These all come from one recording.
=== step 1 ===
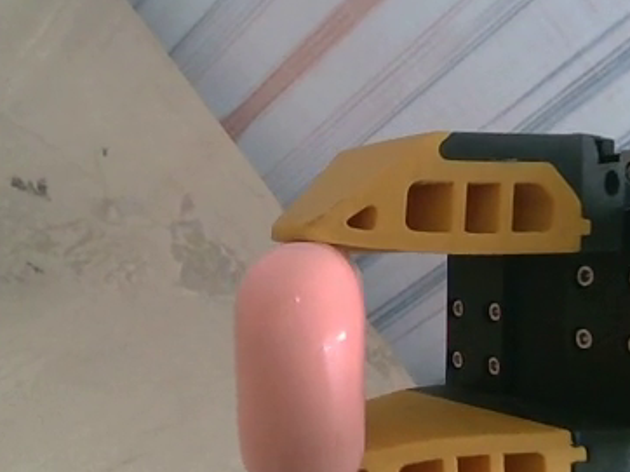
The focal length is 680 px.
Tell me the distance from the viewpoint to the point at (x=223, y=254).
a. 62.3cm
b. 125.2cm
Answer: a. 62.3cm
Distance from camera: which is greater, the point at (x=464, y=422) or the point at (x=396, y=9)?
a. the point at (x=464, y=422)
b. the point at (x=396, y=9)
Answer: b. the point at (x=396, y=9)
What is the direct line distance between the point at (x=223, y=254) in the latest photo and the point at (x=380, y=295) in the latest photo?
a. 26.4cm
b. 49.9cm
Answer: a. 26.4cm
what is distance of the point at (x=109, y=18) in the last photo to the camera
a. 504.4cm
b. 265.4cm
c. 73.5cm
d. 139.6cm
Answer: c. 73.5cm
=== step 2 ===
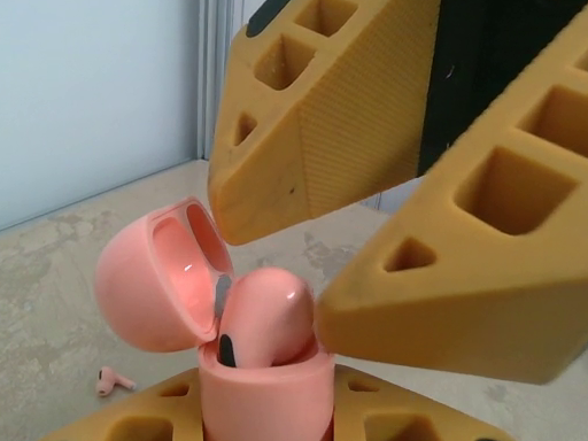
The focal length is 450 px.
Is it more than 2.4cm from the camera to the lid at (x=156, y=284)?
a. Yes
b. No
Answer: a. Yes
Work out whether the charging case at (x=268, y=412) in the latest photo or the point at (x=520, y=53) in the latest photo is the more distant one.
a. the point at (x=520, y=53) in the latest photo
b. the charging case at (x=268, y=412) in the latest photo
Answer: a. the point at (x=520, y=53) in the latest photo
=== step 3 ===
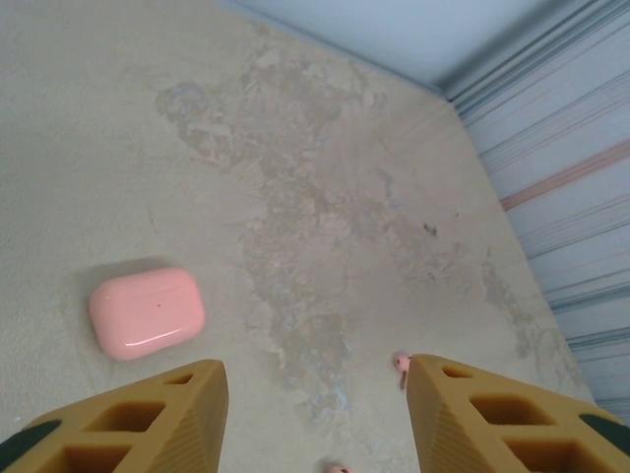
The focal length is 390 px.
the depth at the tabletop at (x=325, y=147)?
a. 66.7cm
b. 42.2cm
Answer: b. 42.2cm
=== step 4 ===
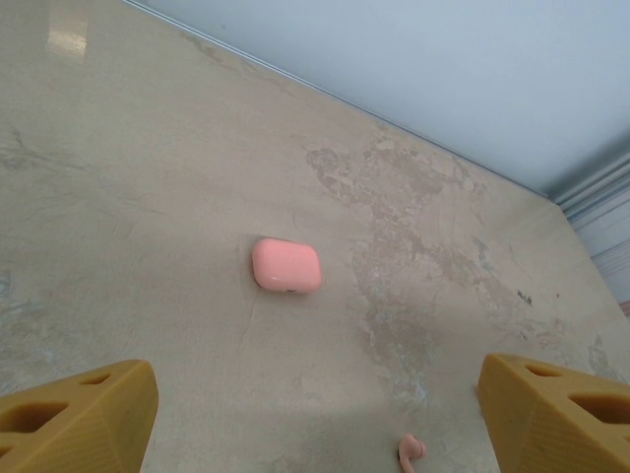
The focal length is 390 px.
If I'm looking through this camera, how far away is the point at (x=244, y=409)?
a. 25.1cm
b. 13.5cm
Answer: a. 25.1cm
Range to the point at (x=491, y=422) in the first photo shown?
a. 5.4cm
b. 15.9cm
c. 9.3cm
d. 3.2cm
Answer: b. 15.9cm
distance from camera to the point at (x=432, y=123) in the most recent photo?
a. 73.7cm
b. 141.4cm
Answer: a. 73.7cm
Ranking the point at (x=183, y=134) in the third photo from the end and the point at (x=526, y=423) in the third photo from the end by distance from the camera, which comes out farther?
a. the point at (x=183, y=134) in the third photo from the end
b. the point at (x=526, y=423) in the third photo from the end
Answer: a. the point at (x=183, y=134) in the third photo from the end
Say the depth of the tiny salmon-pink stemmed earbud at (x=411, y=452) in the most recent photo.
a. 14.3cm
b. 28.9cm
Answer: b. 28.9cm
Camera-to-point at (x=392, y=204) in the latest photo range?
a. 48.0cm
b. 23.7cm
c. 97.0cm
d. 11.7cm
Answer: a. 48.0cm
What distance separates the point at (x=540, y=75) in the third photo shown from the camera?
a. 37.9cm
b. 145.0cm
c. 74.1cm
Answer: c. 74.1cm
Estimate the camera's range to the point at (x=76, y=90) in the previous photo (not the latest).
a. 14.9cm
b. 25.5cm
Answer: b. 25.5cm
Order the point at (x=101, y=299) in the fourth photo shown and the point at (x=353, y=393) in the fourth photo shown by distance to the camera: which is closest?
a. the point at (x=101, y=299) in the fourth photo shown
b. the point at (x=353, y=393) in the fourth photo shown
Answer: a. the point at (x=101, y=299) in the fourth photo shown
